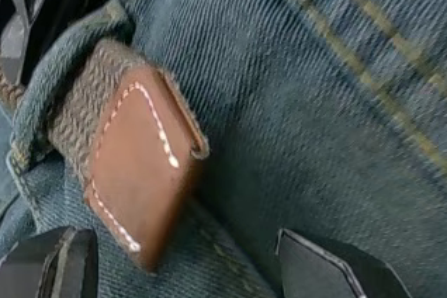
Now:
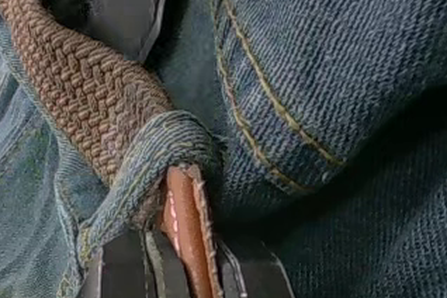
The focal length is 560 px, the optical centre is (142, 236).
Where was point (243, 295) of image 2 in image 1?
on the gripper
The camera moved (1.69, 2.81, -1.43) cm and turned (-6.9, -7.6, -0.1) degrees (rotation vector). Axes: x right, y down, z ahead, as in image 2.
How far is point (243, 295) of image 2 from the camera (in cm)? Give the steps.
Match in image 1: it moves with the camera, so can't triangulate
Depth ~ 7.0 cm
